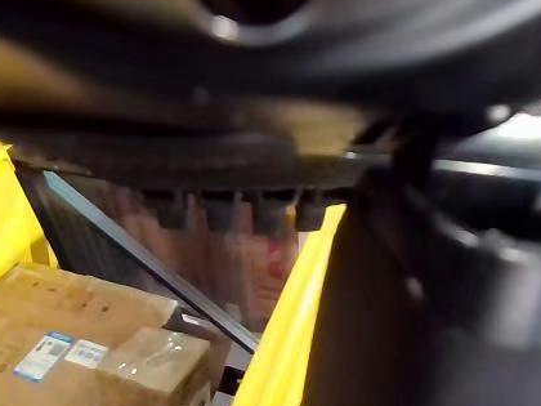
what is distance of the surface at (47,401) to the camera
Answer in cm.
38
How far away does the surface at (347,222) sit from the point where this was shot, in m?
0.06
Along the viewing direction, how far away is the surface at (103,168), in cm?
6
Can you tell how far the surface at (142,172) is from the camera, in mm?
65
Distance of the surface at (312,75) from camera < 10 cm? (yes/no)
yes
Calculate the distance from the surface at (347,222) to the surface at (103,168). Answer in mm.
42
